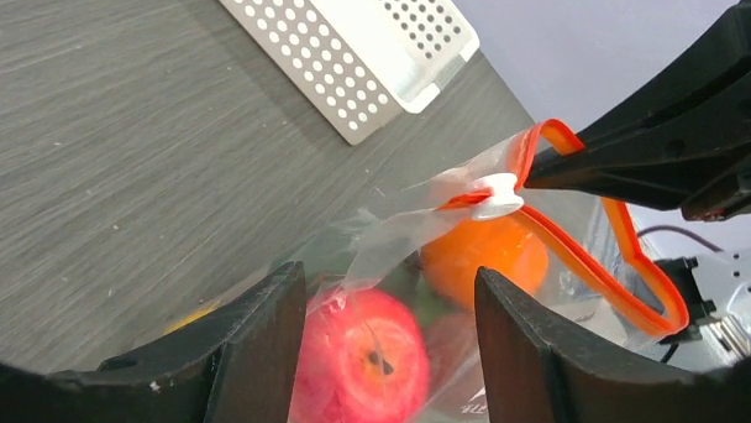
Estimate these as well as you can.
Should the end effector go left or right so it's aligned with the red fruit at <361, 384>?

left

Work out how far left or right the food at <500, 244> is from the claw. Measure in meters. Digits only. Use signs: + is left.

-0.063

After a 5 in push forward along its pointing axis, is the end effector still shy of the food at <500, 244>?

no

